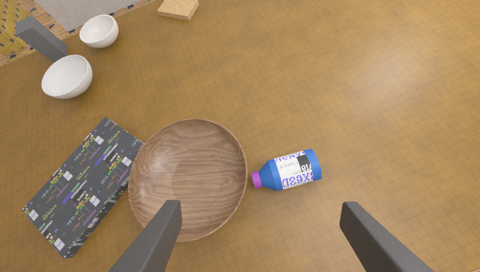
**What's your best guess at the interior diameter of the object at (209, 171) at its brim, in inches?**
Around 9 in.

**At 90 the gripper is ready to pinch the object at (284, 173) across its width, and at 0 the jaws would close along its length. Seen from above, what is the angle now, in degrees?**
Around 14 degrees.

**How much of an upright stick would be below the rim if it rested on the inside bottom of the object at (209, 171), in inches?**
Around 2 in.

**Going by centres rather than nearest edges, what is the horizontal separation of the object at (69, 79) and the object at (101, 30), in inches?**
Around 7 in.

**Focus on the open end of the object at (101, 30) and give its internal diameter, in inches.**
Around 4 in.

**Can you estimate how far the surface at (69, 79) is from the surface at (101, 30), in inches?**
Around 7 in.

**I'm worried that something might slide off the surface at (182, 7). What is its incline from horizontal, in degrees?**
Around 0 degrees.

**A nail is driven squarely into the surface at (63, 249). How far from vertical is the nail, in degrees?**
Around 0 degrees.

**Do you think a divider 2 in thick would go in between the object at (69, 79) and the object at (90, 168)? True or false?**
True.

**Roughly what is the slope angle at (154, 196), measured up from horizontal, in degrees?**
Around 29 degrees.

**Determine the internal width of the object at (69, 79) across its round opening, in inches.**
Around 5 in.

